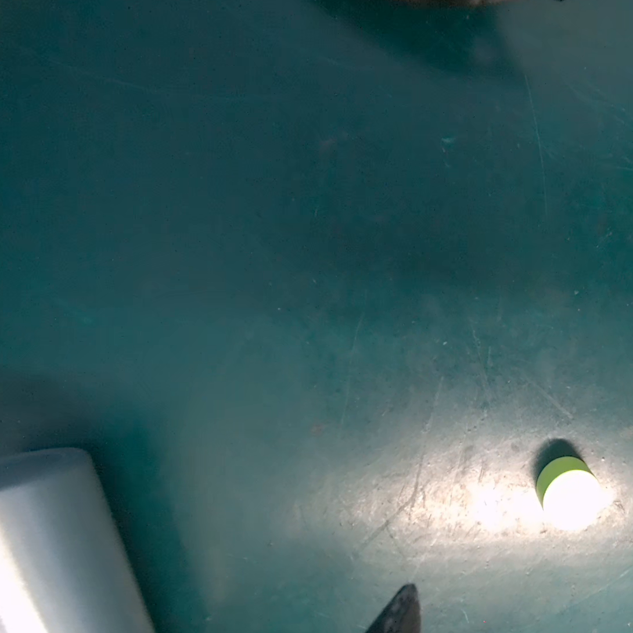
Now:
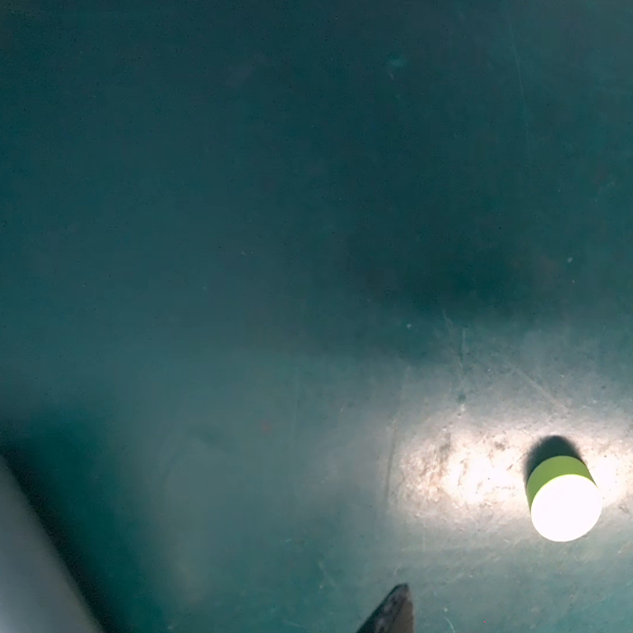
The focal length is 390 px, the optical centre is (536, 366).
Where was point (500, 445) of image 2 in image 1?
[516, 447]
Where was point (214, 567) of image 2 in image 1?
[256, 559]
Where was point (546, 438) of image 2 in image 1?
[554, 441]
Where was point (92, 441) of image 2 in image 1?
[163, 440]
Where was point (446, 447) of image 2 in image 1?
[470, 448]
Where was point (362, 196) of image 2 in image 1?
[414, 239]
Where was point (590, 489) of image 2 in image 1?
[593, 483]
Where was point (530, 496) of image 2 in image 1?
[541, 491]
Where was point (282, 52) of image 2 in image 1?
[361, 130]
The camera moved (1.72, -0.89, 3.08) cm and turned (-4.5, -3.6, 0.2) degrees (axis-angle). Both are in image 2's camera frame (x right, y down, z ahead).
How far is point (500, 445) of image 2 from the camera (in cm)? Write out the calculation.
Same point in image 1: (516, 447)
Lens distortion: small
Corrected for the turn = (516, 447) rotated by (4.5, 3.6, -0.2) degrees = (541, 415)
Disparity in x = 541 − 500 = 41 px
Pixels from centre = 541 − 536 = 5 px
Depth = (focal length × move right − pixels from centre × move ahead) / disparity = (390 × 1.72 − 5 × 3.08) / 41 = (670.8 − 15.4) / 41 = 655.4 / 41 = 16.0 cm
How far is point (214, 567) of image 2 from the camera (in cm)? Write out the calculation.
Same point in image 1: (256, 559)
Lens distortion: small, but non-square pixels can throw off triangulation
Depth ≈ 16.1 cm
